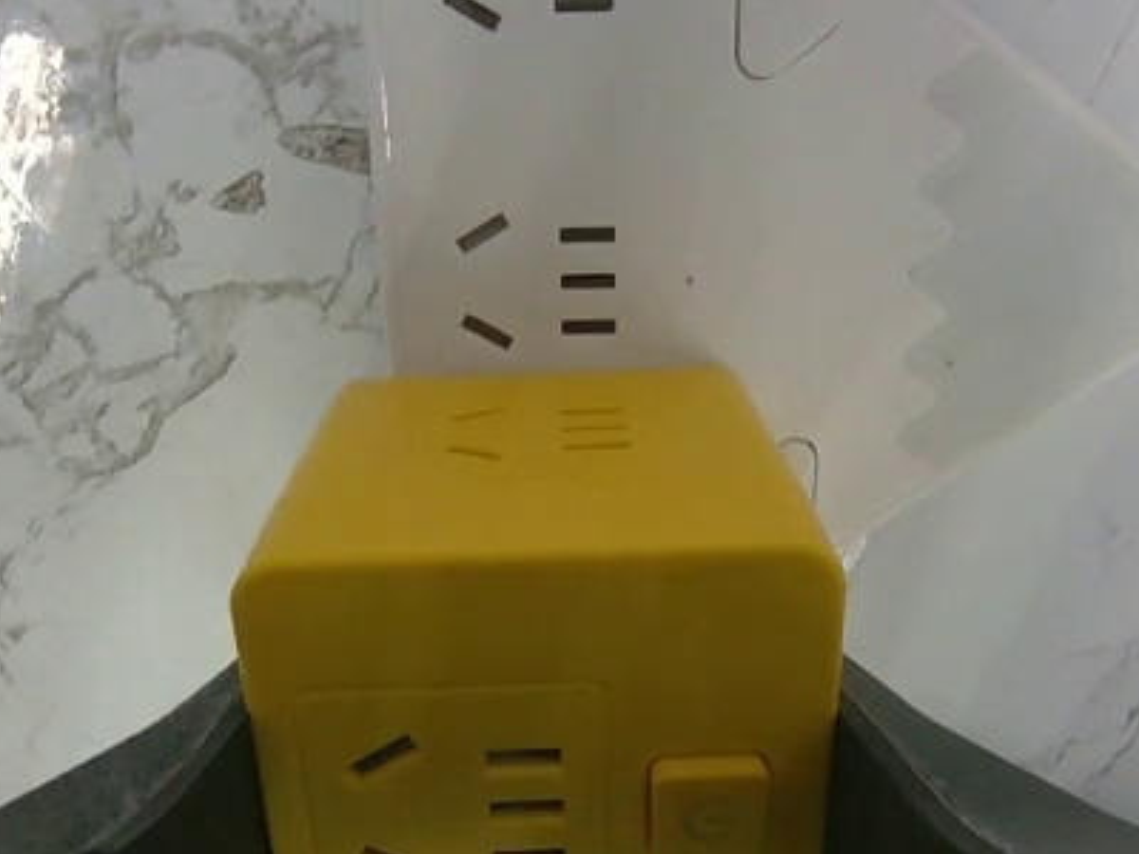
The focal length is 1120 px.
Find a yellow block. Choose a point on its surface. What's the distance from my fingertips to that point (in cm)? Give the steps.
Where the fingertips would meet: at (549, 656), depth ~ 14.9 cm
Yellow block: at (542, 599), depth ~ 10.7 cm
Forward = object depth - fingertip depth = 10.7 - 14.9 = -4.2 cm
Right of the fingertips ~ 0.0 cm
Down from the fingertips ~ -1.1 cm
Straight-line distance = sqrt(forward**2 + right**2 + down**2) = sqrt((-4.2)**2 + 0.0**2 + (-1.1)**2) = 4.3 cm
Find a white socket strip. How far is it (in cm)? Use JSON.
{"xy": [687, 129], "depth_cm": 15.3}
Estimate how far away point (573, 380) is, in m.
0.16
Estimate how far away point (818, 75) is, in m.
0.15
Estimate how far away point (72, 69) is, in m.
0.16
